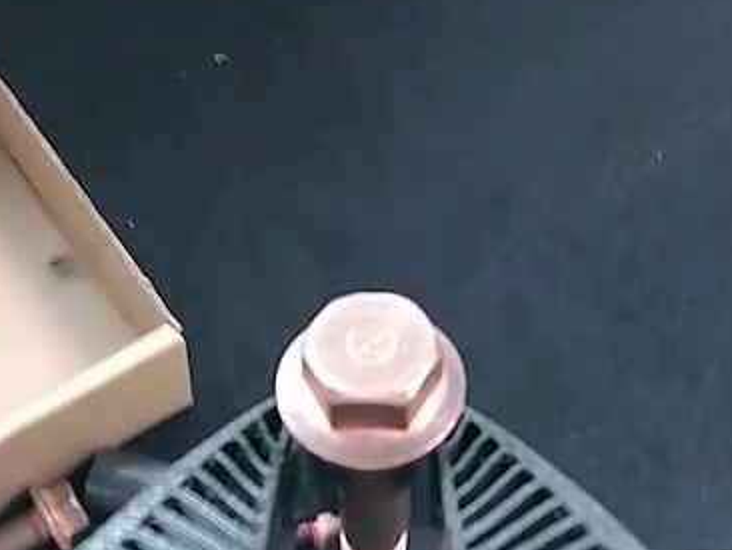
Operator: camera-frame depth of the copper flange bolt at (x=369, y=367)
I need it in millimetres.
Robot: Around 107 millimetres.
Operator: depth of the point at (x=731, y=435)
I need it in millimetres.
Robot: Around 310 millimetres.
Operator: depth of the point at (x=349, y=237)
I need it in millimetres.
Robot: Around 333 millimetres.
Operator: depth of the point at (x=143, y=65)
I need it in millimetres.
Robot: Around 363 millimetres.
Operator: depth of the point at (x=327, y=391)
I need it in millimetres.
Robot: Around 106 millimetres.
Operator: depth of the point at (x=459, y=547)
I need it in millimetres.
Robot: Around 95 millimetres.
